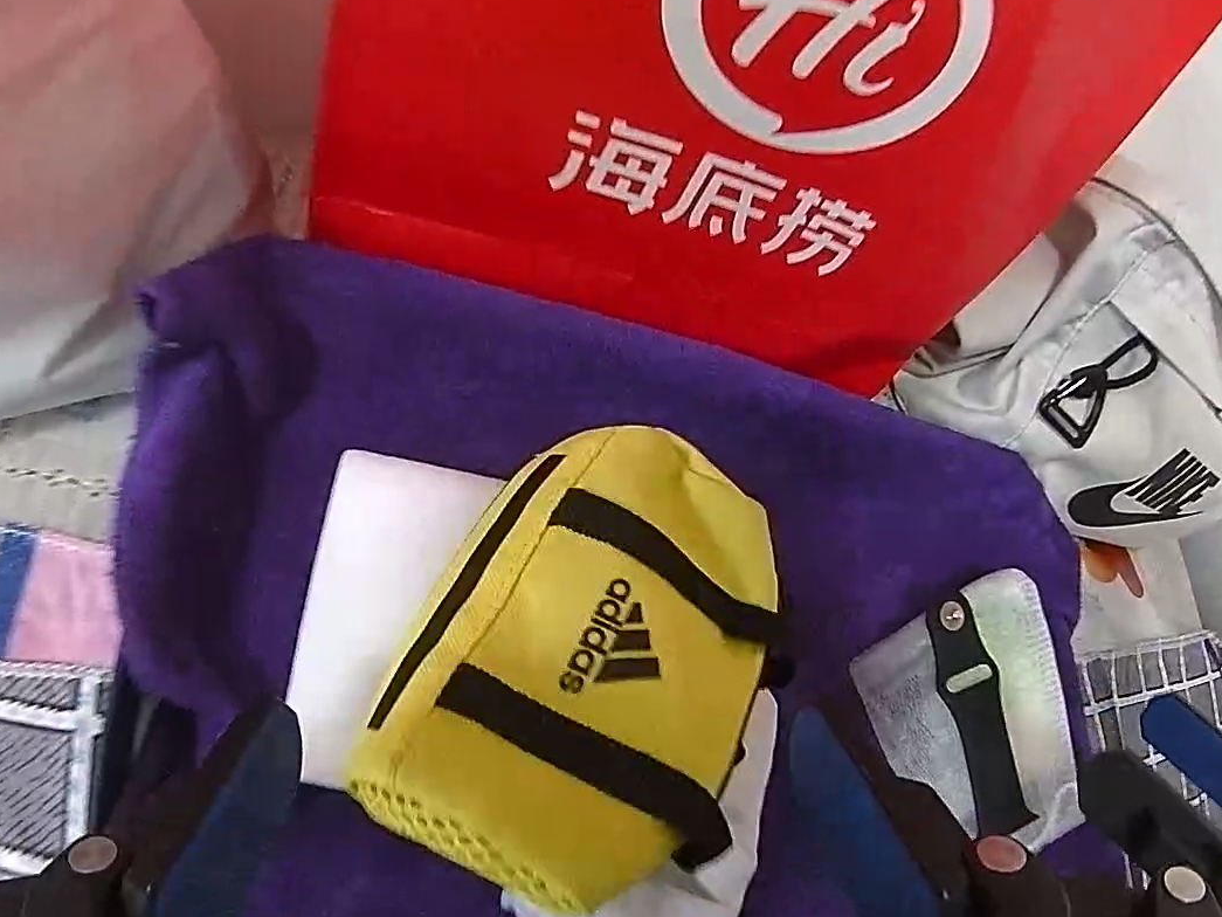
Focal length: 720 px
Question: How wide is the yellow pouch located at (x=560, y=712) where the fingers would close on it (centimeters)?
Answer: 7.2 centimeters

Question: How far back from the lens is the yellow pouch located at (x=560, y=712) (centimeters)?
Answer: 13.4 centimeters

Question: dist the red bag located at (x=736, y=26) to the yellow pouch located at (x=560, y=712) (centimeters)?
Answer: 15.8 centimeters

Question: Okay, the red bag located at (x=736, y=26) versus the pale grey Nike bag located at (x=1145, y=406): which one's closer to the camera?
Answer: The red bag

